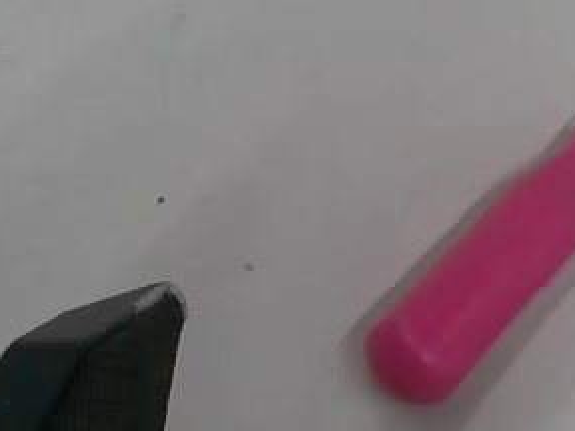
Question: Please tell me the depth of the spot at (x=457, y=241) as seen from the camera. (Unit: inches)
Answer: The spot at (x=457, y=241) lies at roughly 6.2 inches from the camera.

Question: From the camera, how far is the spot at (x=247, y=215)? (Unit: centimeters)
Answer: The spot at (x=247, y=215) has a depth from the camera of 15.9 centimeters.

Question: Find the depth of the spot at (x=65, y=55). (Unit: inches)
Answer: Looking through the camera, the spot at (x=65, y=55) is about 6.5 inches away.

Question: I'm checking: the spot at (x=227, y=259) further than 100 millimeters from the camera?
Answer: Yes.

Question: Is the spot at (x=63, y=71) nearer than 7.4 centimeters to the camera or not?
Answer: No.

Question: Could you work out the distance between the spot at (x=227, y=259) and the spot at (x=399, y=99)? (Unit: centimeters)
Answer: From the spot at (x=227, y=259) to the spot at (x=399, y=99) it is 5.4 centimeters.

